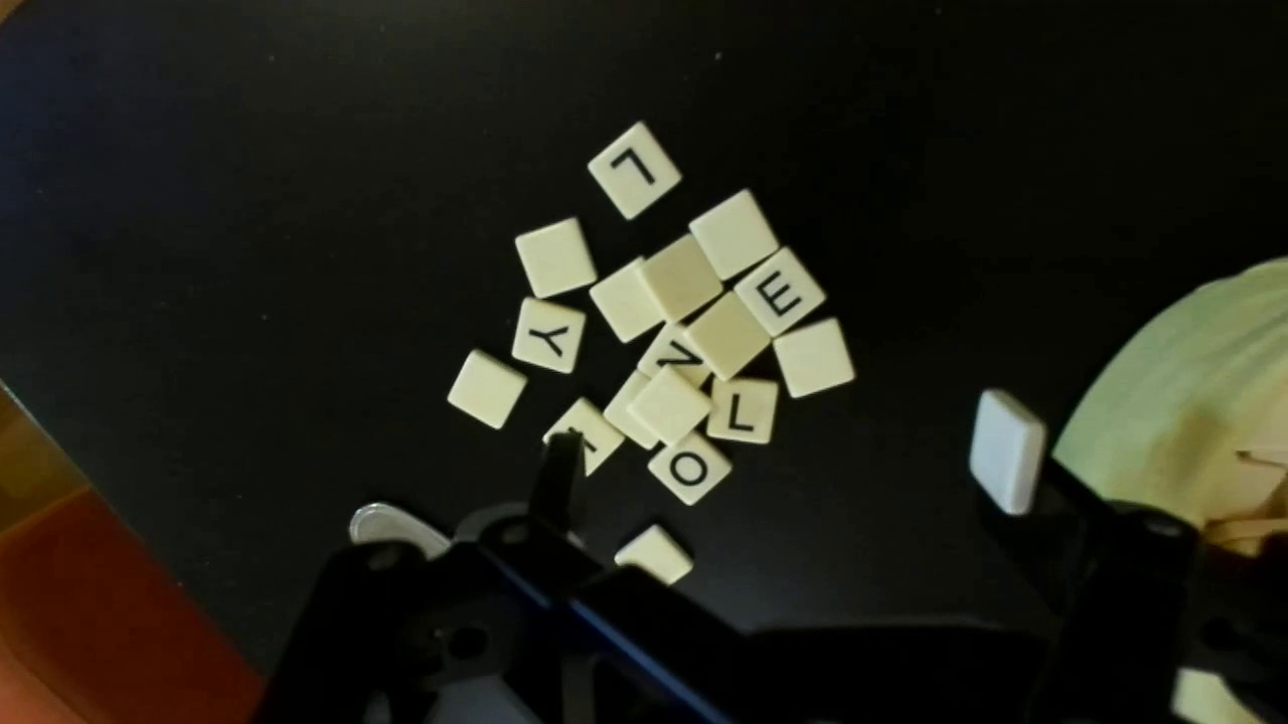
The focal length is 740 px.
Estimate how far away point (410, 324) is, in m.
0.22
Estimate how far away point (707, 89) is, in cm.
19.2
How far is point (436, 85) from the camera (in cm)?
20.0
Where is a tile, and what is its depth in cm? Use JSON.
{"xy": [632, 169], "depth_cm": 19.9}
